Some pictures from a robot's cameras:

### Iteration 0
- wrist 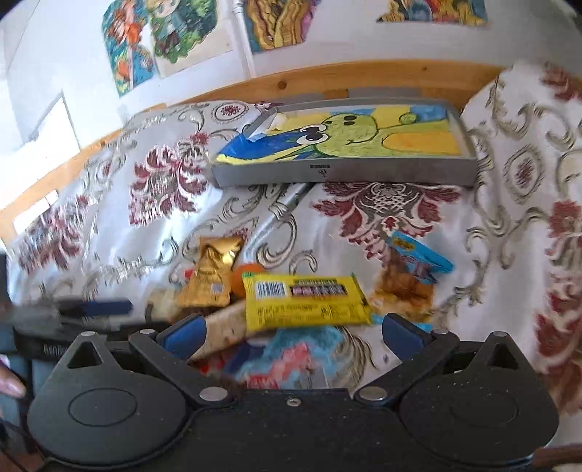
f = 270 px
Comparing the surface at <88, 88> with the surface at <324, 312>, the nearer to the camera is the surface at <324, 312>.

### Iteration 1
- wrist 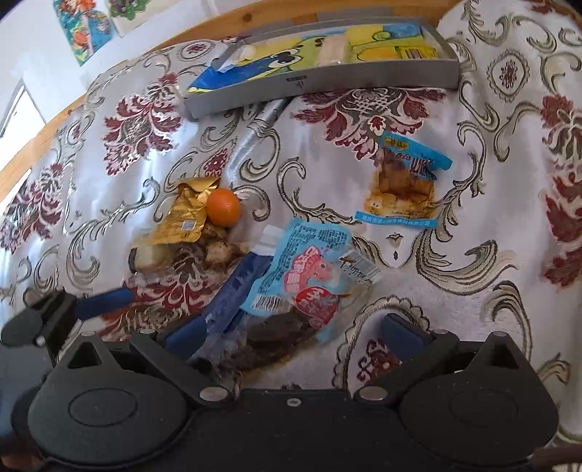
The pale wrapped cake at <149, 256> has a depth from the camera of 0.245 m.
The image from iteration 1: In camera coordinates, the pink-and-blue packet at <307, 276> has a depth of 0.190 m.
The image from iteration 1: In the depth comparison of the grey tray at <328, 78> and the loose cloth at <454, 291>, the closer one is the loose cloth.

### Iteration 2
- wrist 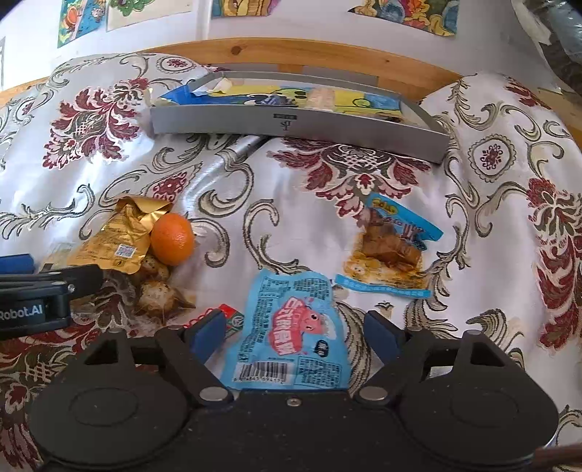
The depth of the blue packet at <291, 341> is 0.140 m.
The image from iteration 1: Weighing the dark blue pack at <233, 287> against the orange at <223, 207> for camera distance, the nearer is the dark blue pack.
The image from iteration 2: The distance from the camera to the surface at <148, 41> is 0.437 m.

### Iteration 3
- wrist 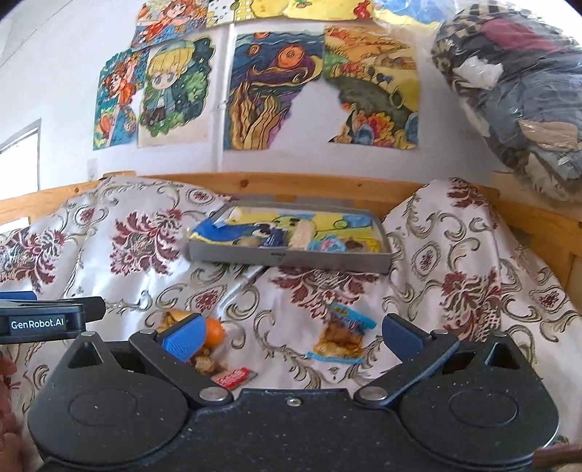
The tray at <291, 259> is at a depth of 0.441 m.
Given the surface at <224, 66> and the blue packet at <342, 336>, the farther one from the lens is the surface at <224, 66>.

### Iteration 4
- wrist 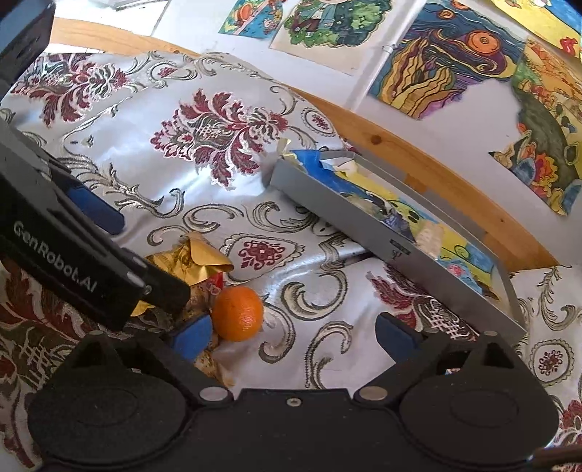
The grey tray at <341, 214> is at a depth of 0.282 m.
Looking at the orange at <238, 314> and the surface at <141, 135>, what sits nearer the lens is the orange at <238, 314>.
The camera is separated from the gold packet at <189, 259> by 0.191 m.
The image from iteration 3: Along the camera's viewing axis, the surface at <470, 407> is 0.044 m out.

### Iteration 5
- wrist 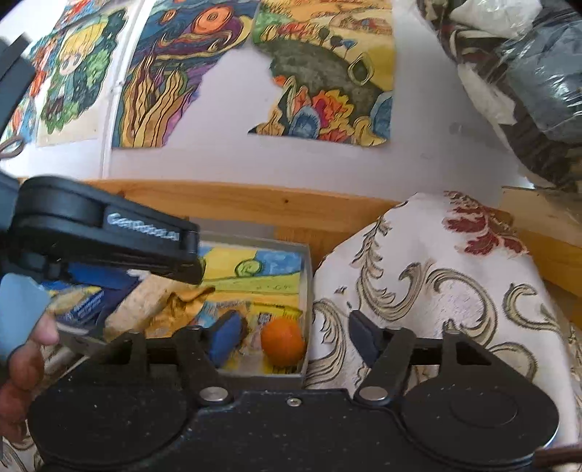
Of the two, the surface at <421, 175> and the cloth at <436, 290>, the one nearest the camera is the cloth at <436, 290>.
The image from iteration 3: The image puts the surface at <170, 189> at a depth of 0.565 m.
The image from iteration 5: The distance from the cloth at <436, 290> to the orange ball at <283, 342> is 0.118 m.
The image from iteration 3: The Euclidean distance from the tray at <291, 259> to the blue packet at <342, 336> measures 0.157 m.
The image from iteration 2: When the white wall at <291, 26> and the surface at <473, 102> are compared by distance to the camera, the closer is the surface at <473, 102>.
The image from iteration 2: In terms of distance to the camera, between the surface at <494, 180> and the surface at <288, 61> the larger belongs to the surface at <288, 61>.
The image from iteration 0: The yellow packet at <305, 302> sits 0.226 m from the camera.
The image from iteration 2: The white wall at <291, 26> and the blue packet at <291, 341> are 0.589 m apart.
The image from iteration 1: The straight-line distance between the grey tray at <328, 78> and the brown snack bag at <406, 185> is 0.153 m.
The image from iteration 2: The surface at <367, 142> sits 0.267 m from the camera.
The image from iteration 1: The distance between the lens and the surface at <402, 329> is 0.105 m.
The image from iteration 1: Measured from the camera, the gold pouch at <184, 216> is 0.254 m away.
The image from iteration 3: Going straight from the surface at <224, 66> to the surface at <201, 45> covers 0.130 m.
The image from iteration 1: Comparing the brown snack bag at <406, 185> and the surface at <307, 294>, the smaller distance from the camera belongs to the surface at <307, 294>.
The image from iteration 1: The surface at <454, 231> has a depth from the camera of 0.182 m.
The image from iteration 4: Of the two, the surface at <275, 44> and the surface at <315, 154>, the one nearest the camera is the surface at <315, 154>.
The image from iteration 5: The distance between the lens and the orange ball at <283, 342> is 0.184 m.
